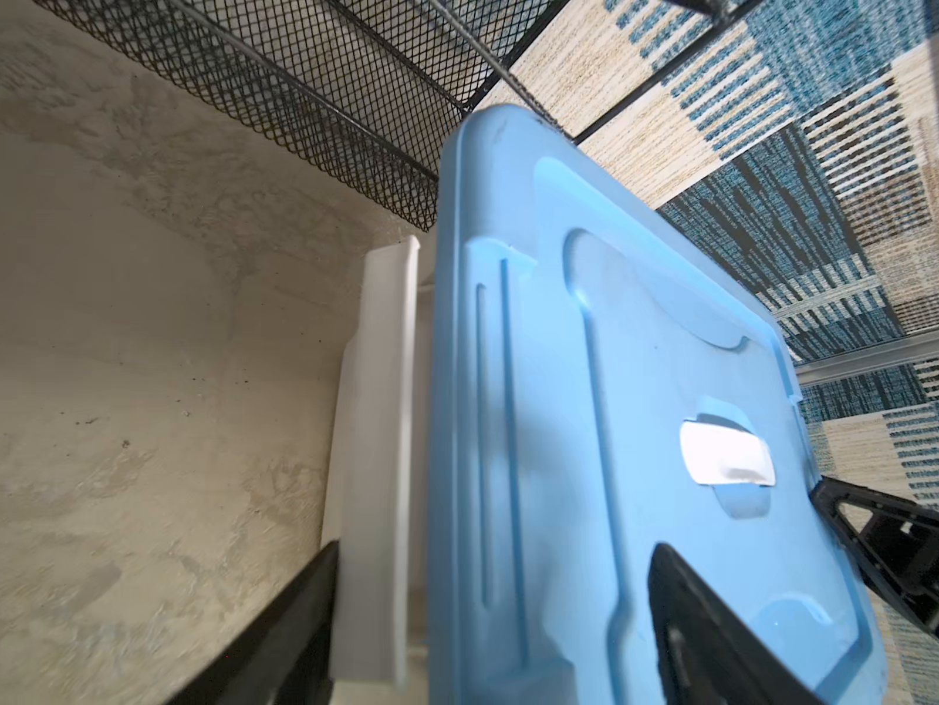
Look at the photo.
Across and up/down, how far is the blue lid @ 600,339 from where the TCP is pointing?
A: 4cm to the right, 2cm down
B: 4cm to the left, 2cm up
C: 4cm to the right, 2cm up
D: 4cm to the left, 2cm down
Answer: C
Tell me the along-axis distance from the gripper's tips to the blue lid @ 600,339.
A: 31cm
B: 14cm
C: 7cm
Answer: C
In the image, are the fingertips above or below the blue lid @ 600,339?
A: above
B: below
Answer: B
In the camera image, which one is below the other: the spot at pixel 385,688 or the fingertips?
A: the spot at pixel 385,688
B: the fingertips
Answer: A
